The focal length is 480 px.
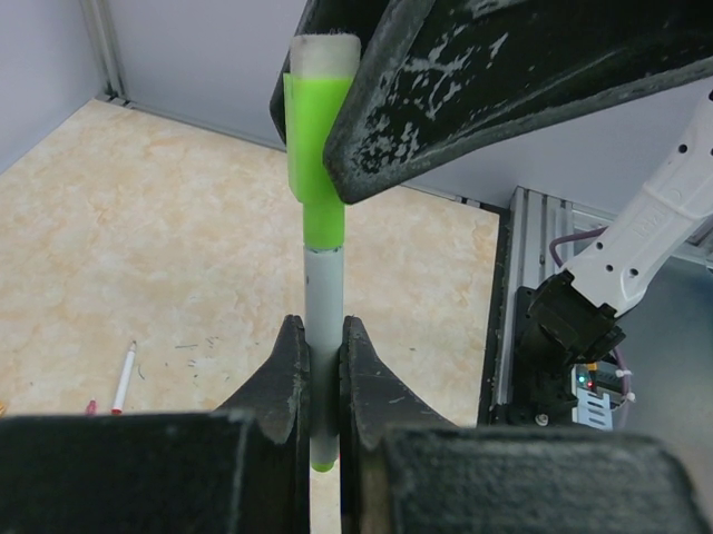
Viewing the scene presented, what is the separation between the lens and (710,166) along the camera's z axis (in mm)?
378

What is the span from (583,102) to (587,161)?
721mm

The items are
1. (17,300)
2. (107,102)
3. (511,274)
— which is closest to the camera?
(17,300)

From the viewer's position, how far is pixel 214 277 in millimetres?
597

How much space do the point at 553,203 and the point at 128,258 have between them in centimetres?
63.6

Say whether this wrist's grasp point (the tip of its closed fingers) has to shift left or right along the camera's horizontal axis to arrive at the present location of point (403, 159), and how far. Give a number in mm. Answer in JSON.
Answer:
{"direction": "right", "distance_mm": 17}

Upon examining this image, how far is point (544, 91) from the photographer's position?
0.090 meters

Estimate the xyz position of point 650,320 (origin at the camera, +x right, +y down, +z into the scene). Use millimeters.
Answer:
(388, 72, 658)

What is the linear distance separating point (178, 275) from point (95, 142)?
305mm

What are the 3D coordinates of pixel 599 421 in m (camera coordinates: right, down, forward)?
(0.271, 0.173, 0.551)

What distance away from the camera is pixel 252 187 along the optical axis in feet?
2.331

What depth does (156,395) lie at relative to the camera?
1.611ft

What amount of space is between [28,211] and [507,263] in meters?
0.661

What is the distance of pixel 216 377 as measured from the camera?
51.5 centimetres

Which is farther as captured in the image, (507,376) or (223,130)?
(223,130)

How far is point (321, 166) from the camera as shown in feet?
0.305

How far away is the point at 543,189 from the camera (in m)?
0.785

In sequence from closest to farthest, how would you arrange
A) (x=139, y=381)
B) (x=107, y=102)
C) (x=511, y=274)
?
(x=139, y=381) < (x=511, y=274) < (x=107, y=102)

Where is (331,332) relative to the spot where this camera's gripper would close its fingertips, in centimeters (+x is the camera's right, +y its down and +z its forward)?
(0.3, -0.4, -3.5)

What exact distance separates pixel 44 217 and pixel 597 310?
2.195ft

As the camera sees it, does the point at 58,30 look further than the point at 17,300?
Yes

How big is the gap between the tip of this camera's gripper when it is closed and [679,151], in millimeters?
375

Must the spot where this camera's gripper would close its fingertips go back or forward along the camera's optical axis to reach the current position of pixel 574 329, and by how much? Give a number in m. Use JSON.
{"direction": "forward", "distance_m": 0.330}

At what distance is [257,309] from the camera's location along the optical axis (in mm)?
578

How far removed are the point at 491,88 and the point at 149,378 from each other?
1.657ft

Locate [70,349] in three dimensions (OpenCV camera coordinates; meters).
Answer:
(-0.313, 0.091, 0.506)
